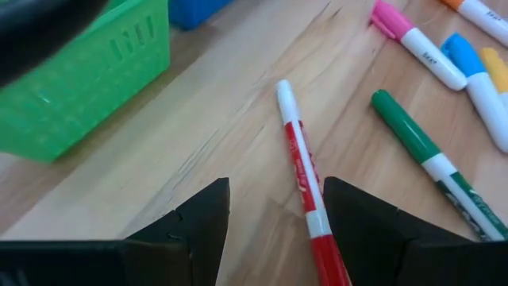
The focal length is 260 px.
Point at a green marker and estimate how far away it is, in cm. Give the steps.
Pixel: (479, 214)
Endpoints: (430, 175), (448, 160)
Size in pixels = √((448 - 430)² + (175 - 160)²) = 23 px
Physical size ≈ 1.1 cm
Depth = focal length · physical size / size in pixels = 260 · 1.1 / 23 = 12.4 cm
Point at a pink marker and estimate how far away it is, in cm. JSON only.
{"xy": [389, 19], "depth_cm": 18.1}
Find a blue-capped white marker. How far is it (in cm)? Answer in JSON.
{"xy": [457, 48], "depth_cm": 16.7}
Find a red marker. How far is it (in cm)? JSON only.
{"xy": [327, 257], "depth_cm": 10.7}
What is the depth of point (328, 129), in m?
0.15
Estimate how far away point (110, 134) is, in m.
0.14
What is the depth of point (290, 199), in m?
0.13
